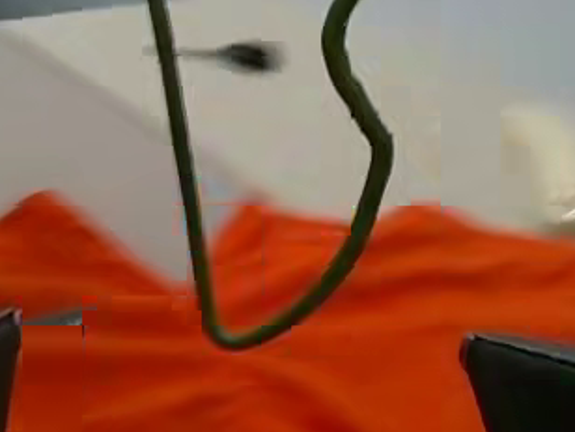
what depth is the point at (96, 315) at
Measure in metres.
0.344 metres

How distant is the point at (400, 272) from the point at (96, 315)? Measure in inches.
6.7 inches

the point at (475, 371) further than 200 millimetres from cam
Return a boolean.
false

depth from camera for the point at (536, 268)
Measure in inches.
18.1 inches

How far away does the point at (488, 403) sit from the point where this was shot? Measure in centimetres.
10.1 centimetres

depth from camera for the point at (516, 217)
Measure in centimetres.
54.7 centimetres

